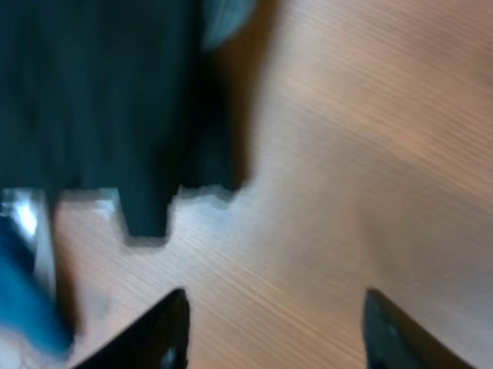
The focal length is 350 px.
How far are the gripper fingertips from the black cloth located at (81,99), in cm?
About 13.2 cm

